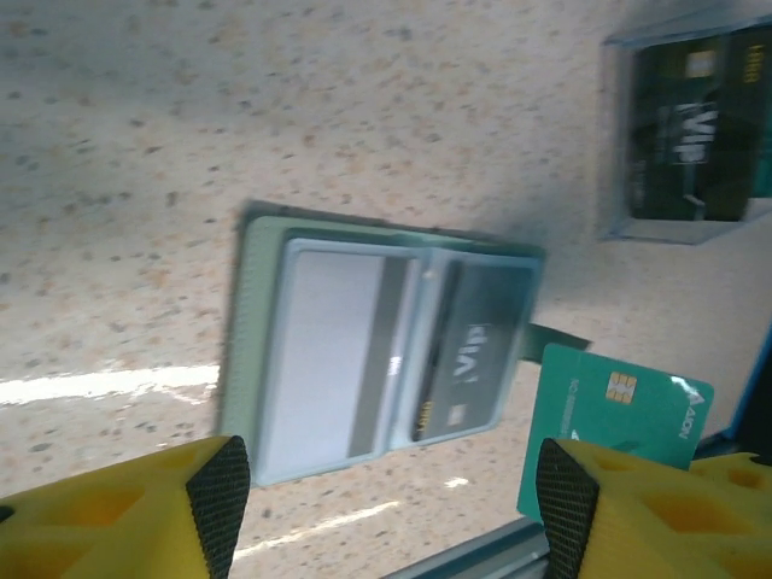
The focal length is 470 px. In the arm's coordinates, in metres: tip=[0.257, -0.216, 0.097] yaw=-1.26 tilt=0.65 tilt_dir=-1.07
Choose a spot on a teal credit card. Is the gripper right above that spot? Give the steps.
Teal credit card: pixel (647, 413)
Where the gripper would land: (242, 321)
Gap right in the picture ≈ 0.105 m
Gap up in the picture ≈ -0.030 m
Picture right, in the arm's axes = (cos(yaw), sin(yaw)) = (cos(-1.26), sin(-1.26)) = (0.306, -0.952)
Picture up, in the arm's axes = (-sin(yaw), cos(yaw)) = (0.952, 0.306)
Move = gap right · picture right + gap up · picture up = 0.105 · (0.306, -0.952) + (-0.030) · (0.952, 0.306) = (0.004, -0.109) m
Target = tip + move = (0.257, -0.216) + (0.004, -0.109) = (0.261, -0.325) m
Distance to move = √(0.004² + (-0.109)²) = 0.109 m
Lined up (within 0.02 m)? 0.109 ≥ 0.02, so no
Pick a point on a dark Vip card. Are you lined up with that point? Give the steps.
Dark Vip card: pixel (484, 302)
Where the gripper would land: (242, 321)
Gap right in the picture ≈ 0.107 m
Gap up in the picture ≈ -0.017 m, after correcting for the viewing angle (in raw pixels, the point is above the landing spot)
Picture right, in the arm's axes = (cos(yaw), sin(yaw)) = (cos(-1.26), sin(-1.26)) = (0.306, -0.952)
Picture up, in the arm's axes = (-sin(yaw), cos(yaw)) = (0.952, 0.306)
Move = gap right · picture right + gap up · picture up = 0.107 · (0.306, -0.952) + (-0.017) · (0.952, 0.306) = (0.017, -0.107) m
Target = tip + move = (0.257, -0.216) + (0.017, -0.107) = (0.274, -0.323) m
Distance to move = √(0.017² + (-0.107)²) = 0.108 m
Lined up (within 0.02 m)? 0.108 ≥ 0.02, so no
